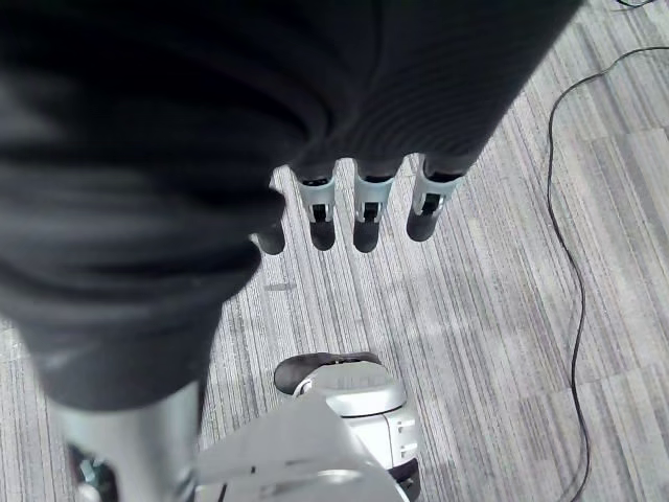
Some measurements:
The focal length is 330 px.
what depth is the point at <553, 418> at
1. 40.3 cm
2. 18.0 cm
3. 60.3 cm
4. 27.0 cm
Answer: 3. 60.3 cm
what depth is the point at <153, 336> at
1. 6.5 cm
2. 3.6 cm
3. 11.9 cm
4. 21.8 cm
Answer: 1. 6.5 cm
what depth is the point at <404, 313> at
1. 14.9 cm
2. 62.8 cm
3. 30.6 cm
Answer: 2. 62.8 cm
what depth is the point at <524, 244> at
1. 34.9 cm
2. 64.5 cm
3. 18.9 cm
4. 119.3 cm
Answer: 2. 64.5 cm
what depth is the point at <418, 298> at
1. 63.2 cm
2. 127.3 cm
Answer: 1. 63.2 cm
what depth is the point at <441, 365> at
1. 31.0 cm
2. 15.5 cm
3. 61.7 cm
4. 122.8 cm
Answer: 3. 61.7 cm
